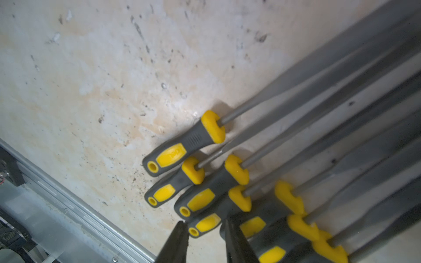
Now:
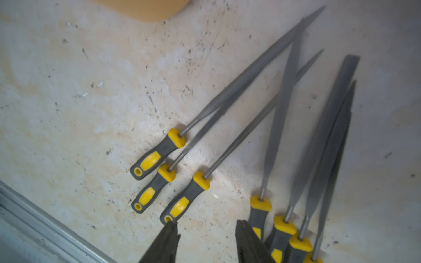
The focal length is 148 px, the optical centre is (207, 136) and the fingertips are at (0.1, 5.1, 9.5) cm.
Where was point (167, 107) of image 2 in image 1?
[164, 41]
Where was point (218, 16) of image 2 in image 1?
out of view
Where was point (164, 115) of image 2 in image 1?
[161, 57]
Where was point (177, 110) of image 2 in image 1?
[179, 45]
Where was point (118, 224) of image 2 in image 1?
[127, 203]
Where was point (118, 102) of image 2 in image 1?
[96, 42]
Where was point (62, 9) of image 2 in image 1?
out of view
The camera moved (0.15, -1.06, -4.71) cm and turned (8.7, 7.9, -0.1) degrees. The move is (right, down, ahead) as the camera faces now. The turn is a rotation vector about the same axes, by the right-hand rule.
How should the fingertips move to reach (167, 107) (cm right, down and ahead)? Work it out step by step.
Same point in image 1: (164, 41)
Lens distortion: small
Without the rotation = (164, 41) rotated by (-8.7, -7.9, 0.1) degrees = (146, 66)
Disparity in y = 66 - 107 = -41 px
Pixels from centre = 66 - 136 = -70 px
Depth = (focal length * move down - pixels from centre * move ahead) / disparity = (148 * (-1.06) - (-70) * (-4.71)) / (-41) = (-156.88 - 329.7) / (-41) = -486.58 / (-41) = 11.9 cm
Right of the camera = (x - centre x) * depth / focal length = (167 - 207) * 11.9 / 148 = -3.2 cm
Down from the camera = (y - centre y) * depth / focal length = (107 - 136) * 11.9 / 148 = -2.3 cm
Offset = (right, down, depth) - fingertips = (-3.2, -2.3, 11.9) - (0.1, 5.1, 9.5) = (-3.3, -7.4, 2.4) cm
Would closing now pinch that exact spot? no
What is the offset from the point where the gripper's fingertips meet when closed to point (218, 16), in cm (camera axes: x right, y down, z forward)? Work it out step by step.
Same point in image 1: out of view, so can't triangulate
Depth: about 9.7 cm
Right of the camera: about 0.7 cm
Down from the camera: about -7.4 cm
Offset = (right, down, depth) - fingertips = (0.7, -7.4, 9.7) - (0.1, 5.1, 9.5) = (0.6, -12.5, 0.2) cm
Would closing now pinch that exact spot? no
